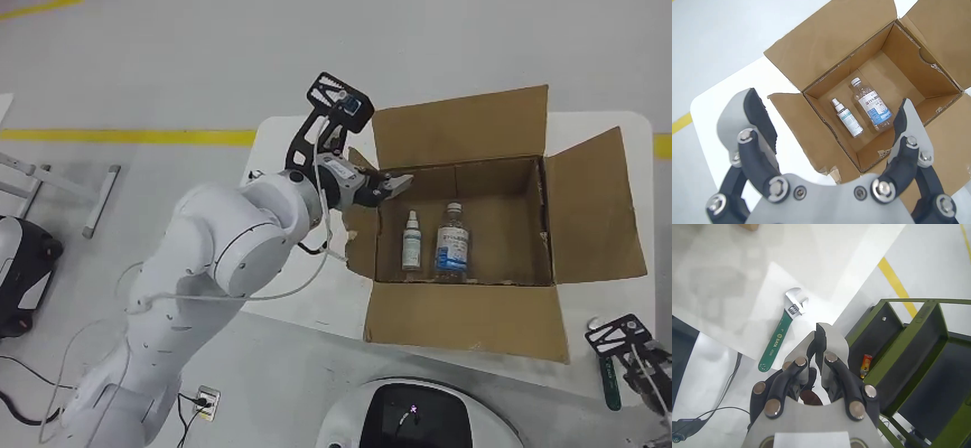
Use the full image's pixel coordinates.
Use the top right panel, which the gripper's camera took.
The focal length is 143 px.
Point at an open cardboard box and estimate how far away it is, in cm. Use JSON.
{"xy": [947, 41], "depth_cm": 30.0}
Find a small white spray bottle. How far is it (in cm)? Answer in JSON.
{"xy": [848, 118], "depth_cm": 44.3}
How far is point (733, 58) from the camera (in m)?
1.255
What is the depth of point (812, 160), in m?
0.206
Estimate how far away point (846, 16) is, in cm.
29.8
